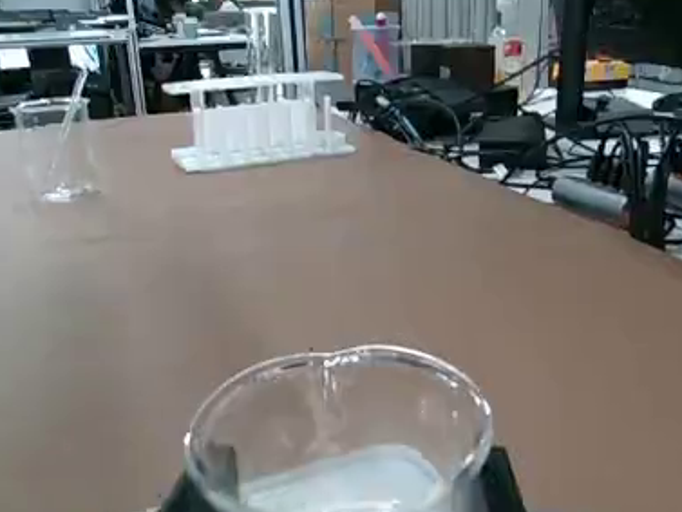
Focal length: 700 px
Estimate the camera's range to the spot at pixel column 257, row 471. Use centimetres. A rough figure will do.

16 centimetres

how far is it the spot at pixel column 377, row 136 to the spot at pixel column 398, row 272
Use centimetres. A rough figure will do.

52 centimetres

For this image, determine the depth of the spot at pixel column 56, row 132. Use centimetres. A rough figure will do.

75 centimetres

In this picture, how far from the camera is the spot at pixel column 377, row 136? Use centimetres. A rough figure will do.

100 centimetres

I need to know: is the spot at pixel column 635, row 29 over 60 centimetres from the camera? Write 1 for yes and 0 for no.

1

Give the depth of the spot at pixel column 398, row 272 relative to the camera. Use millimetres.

516 millimetres

